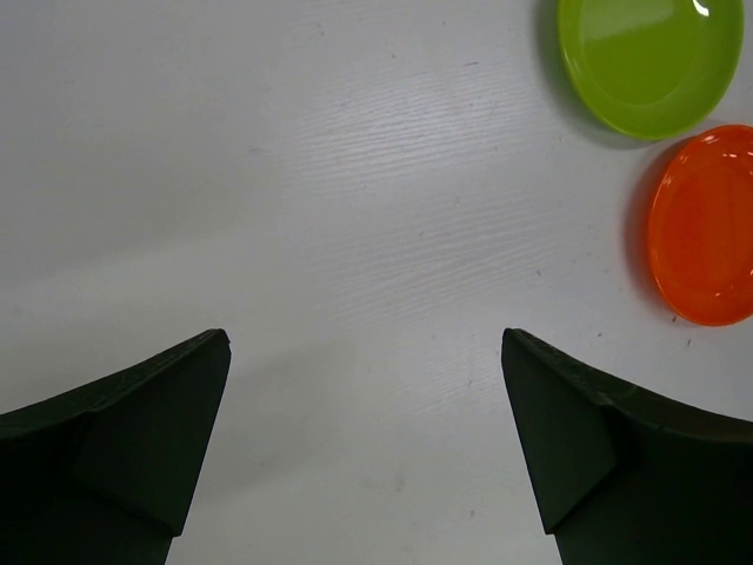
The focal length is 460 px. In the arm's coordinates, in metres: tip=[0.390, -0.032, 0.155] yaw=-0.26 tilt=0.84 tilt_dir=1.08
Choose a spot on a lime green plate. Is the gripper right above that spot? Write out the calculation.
Lime green plate: at (650, 64)
Going straight down, the gripper lands at: (314, 297)
Gap right in the picture ~ 0.235 m
Gap up in the picture ~ 0.159 m
Picture right, in the arm's axes = (cos(yaw), sin(yaw)) = (cos(-0.26), sin(-0.26)) = (0.966, -0.257)
Picture up, in the arm's axes = (-sin(yaw), cos(yaw)) = (0.257, 0.966)
Move = gap right * picture right + gap up * picture up = 0.235 * (0.966, -0.257) + 0.159 * (0.257, 0.966) = (0.268, 0.093) m
Target = tip + move = (0.390, -0.032) + (0.268, 0.093) = (0.658, 0.061) m
Length of the move = sqrt(0.268**2 + 0.093**2) = 0.284 m
Lined up (within 0.02 m)? 0.284 >= 0.02, so no
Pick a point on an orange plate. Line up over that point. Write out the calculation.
Orange plate: at (701, 206)
Going straight down, the gripper lands at: (314, 297)
Gap right in the picture ~ 0.292 m
Gap up in the picture ~ 0.061 m
Picture right, in the arm's axes = (cos(yaw), sin(yaw)) = (cos(-0.26), sin(-0.26)) = (0.966, -0.257)
Picture up, in the arm's axes = (-sin(yaw), cos(yaw)) = (0.257, 0.966)
Move = gap right * picture right + gap up * picture up = 0.292 * (0.966, -0.257) + 0.061 * (0.257, 0.966) = (0.298, -0.016) m
Target = tip + move = (0.390, -0.032) + (0.298, -0.016) = (0.688, -0.048) m
Length of the move = sqrt(0.298**2 + (-0.016)**2) = 0.298 m
Lined up already (within 0.02 m)? 0.298 >= 0.02, so no
